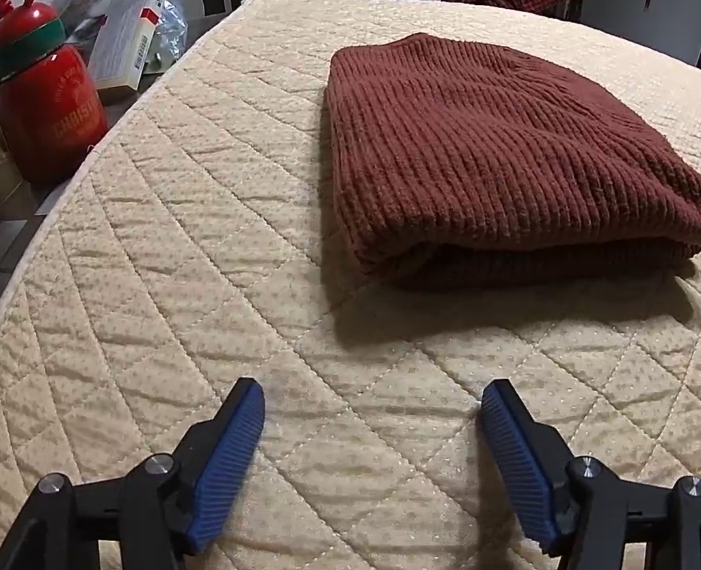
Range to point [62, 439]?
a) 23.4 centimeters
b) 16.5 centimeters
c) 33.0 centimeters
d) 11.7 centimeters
d)
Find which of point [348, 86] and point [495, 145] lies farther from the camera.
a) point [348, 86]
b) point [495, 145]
a)
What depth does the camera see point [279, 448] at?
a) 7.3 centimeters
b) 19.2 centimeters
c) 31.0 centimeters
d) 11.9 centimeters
d)
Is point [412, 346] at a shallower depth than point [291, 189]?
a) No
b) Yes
b)
